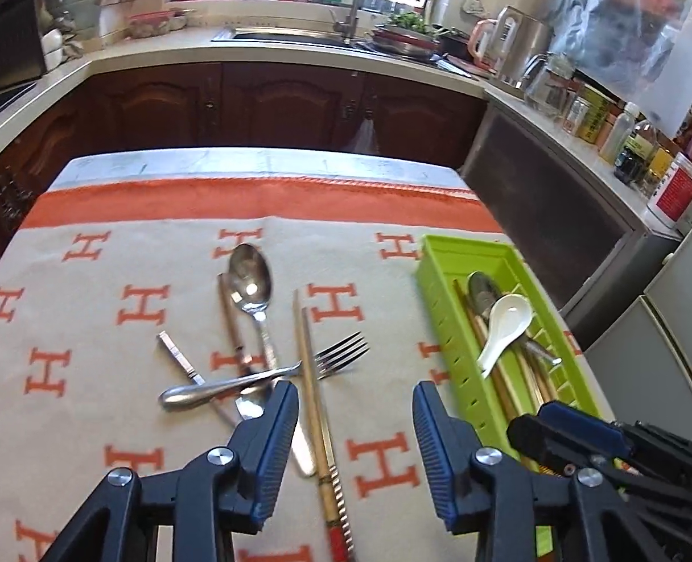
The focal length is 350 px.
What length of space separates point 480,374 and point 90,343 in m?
0.309

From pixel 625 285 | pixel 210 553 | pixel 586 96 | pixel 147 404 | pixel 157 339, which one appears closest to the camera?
pixel 210 553

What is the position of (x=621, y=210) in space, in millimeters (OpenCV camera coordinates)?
(526, -143, 510)

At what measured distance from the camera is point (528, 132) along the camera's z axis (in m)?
0.742

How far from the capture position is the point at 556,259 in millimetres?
693

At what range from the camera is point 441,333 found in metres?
0.301

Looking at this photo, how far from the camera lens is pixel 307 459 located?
212 millimetres

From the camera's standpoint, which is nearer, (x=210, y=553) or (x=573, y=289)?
(x=210, y=553)

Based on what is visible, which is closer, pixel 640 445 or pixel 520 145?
pixel 640 445

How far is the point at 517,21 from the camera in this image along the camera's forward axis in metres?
0.775

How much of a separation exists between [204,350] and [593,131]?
1.100 m

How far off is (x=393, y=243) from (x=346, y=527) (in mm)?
295

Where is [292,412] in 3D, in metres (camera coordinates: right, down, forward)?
(-0.018, 0.042, 0.107)

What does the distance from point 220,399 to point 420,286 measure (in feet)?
0.720

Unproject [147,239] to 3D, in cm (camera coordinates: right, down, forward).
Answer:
(-20.7, -4.5, 32.2)

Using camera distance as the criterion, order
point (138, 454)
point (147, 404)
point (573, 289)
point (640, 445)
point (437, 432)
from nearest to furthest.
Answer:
point (437, 432)
point (640, 445)
point (138, 454)
point (147, 404)
point (573, 289)

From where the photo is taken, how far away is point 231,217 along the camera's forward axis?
14.52 inches

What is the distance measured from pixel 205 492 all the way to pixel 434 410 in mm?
65

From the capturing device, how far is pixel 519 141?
30.67 inches

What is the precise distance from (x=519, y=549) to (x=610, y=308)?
77.6cm

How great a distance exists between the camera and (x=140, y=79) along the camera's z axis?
63.8cm

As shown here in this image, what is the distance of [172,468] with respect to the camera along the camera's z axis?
0.186 m
